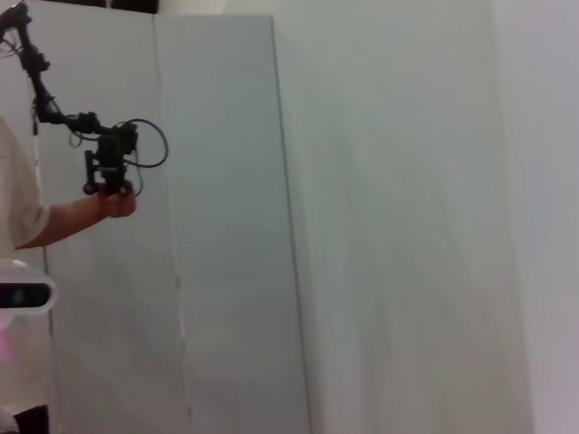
Question: camera to the point at (x=372, y=21) distance pls
Give it in meters.
Answer: 1.32m

Question: The point at (x=157, y=116) and the point at (x=547, y=17): which is further from the camera?
Answer: the point at (x=157, y=116)

Question: Between the point at (x=547, y=17) and the point at (x=247, y=384), how far is it (meters)?
Answer: 1.52m

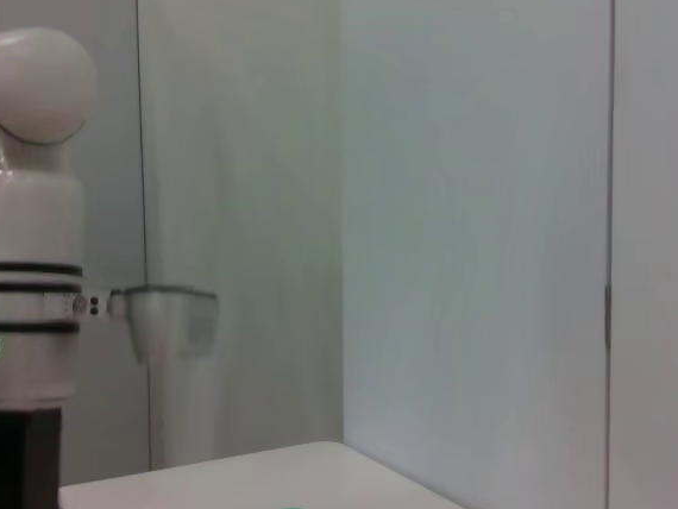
Question: camera to the point at (x=489, y=459) distance pls
Give it in meters.
Answer: 0.68m

Question: The point at (x=144, y=268) and the point at (x=547, y=377): which is further from the camera?
Answer: the point at (x=144, y=268)

Question: Between the point at (x=322, y=475) and the point at (x=144, y=268), how far is it (meters)?
Answer: 1.42m

